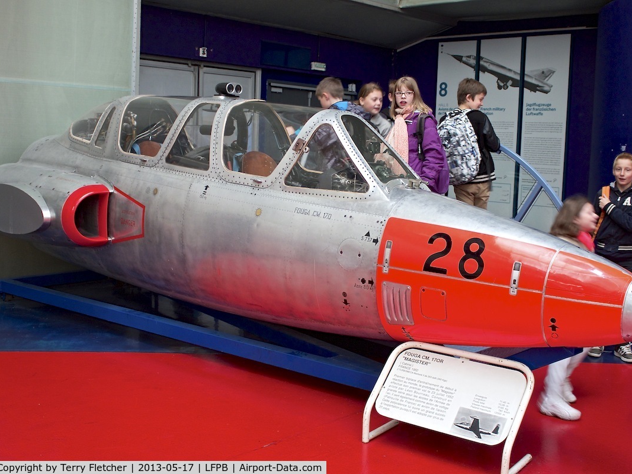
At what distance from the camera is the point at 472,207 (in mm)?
4436

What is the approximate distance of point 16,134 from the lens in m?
7.53

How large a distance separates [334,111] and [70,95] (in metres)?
4.19

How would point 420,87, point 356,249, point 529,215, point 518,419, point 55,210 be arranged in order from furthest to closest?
1. point 420,87
2. point 529,215
3. point 55,210
4. point 356,249
5. point 518,419

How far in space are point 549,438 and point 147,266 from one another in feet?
11.1

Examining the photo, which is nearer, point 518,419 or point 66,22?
point 518,419

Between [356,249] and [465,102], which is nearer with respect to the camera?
[356,249]

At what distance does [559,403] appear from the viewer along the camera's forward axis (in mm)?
4603

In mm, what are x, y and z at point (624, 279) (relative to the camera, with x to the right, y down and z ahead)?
(1682, 231, 3683)

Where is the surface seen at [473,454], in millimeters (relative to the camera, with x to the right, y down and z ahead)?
(937, 1295, 4031)

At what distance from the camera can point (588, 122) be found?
10195 mm

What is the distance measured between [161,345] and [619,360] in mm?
4029

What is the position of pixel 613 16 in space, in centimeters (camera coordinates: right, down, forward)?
(370, -274, 841)

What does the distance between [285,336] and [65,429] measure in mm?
1813

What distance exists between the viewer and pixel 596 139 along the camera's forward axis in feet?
28.7

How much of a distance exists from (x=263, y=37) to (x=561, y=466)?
8654 mm

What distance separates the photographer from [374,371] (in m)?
4.66

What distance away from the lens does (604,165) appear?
8.41 m

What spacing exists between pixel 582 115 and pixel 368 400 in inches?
305

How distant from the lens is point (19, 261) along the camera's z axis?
7.59m

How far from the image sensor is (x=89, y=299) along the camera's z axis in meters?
6.32

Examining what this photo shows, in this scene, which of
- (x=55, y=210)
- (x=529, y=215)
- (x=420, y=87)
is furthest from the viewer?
(x=420, y=87)
